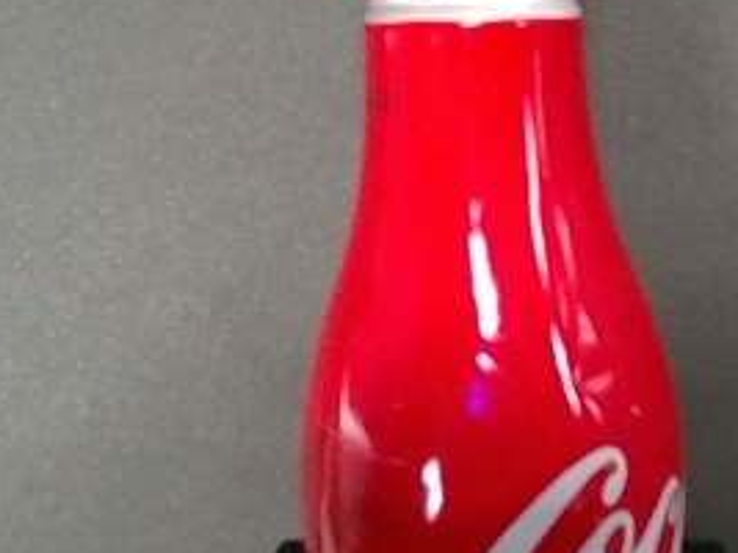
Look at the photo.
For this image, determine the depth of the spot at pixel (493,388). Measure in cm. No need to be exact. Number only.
12
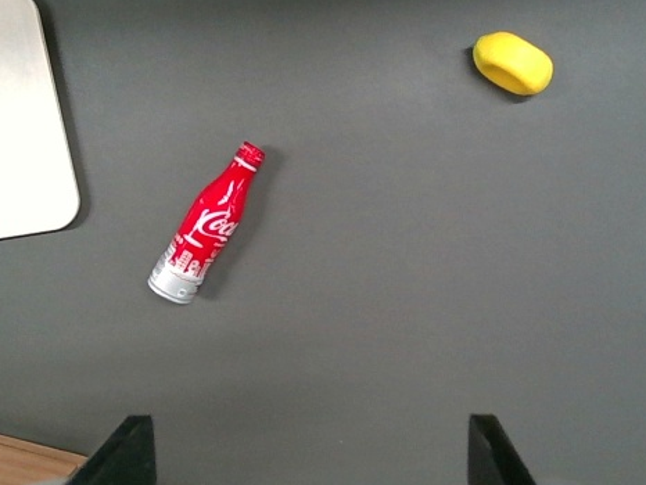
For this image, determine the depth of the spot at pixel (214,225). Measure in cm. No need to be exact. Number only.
57
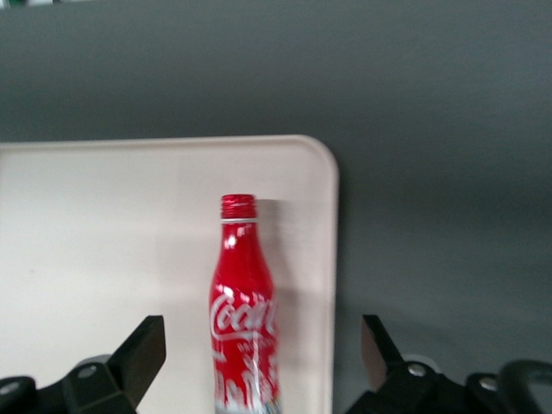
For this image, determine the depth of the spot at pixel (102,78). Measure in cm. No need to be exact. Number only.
35
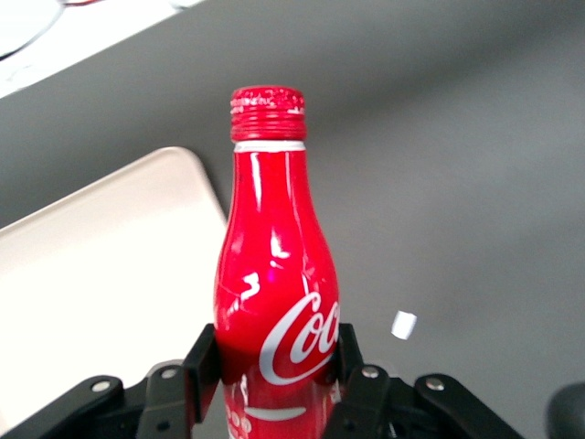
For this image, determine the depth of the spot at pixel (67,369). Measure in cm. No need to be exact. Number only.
44
